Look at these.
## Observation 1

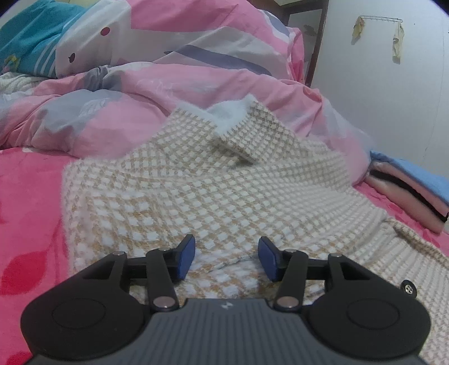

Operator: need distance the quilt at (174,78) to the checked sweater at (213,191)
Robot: 272 mm
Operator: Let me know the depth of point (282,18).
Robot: 1907 mm
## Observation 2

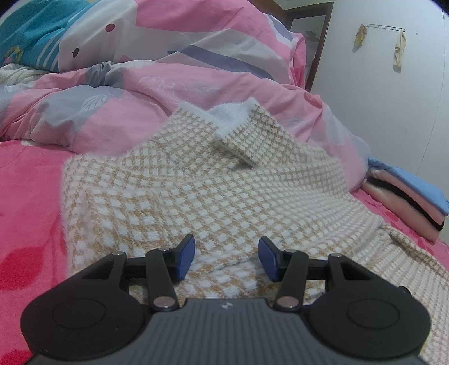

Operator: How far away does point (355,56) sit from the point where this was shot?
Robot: 1253 mm
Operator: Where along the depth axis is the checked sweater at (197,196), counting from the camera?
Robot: 200 mm
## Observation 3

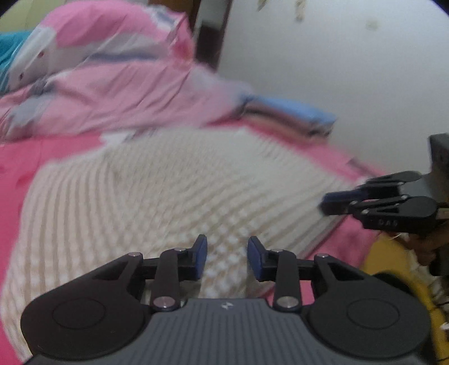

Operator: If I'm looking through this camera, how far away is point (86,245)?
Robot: 136 mm
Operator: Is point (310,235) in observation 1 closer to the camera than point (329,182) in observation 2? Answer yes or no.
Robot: yes
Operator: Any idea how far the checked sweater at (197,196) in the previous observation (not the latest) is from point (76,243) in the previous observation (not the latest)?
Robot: 118 mm
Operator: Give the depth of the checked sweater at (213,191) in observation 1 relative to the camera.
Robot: 208 mm
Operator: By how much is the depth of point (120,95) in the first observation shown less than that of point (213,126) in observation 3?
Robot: 303 mm
